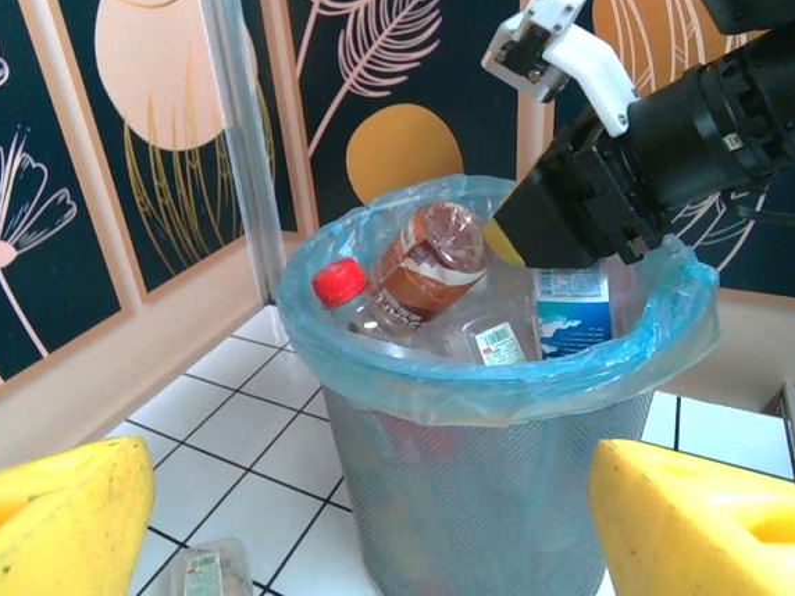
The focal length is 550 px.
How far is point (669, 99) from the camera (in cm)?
24.8
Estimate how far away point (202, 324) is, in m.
0.84
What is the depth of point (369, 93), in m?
0.73
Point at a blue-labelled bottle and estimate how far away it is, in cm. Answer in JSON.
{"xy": [573, 307], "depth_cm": 30.5}
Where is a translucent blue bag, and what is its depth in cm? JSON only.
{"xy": [503, 381], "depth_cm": 25.6}
